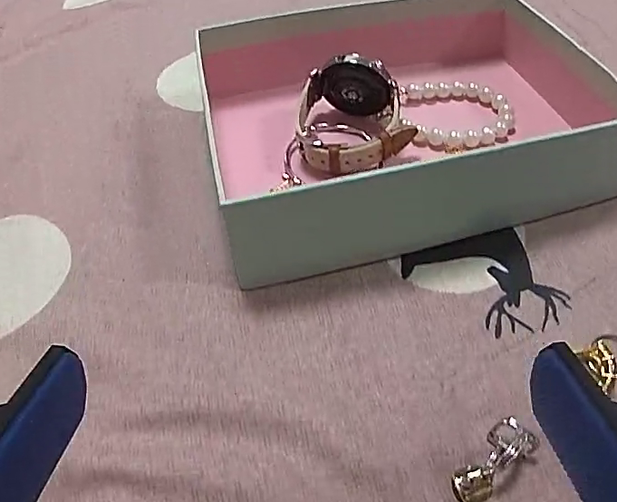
The spot at (174, 167) or the spot at (149, 254): which one is farther away from the camera?
(a) the spot at (149, 254)
(b) the spot at (174, 167)
Answer: (b)
Please report the distance between the lens and the spot at (57, 304).
(a) 207 millimetres
(b) 143 millimetres
(c) 99 millimetres
(d) 68 millimetres
Answer: (a)
I'd like the distance from the camera to the spot at (514, 318).
(a) 128 millimetres
(b) 211 millimetres
(c) 78 millimetres
Answer: (b)
In the actual world, the spot at (514, 318) is how far from the spot at (610, 382)?
(a) 48 millimetres
(b) 27 millimetres
Answer: (a)
Along the viewing direction, how far away is the spot at (239, 365)?
(a) 197 millimetres
(b) 95 millimetres
(c) 46 millimetres
(d) 22 millimetres
Answer: (a)
Range to the spot at (610, 382)?
(a) 181 millimetres
(b) 387 millimetres
(c) 830 millimetres
Answer: (a)
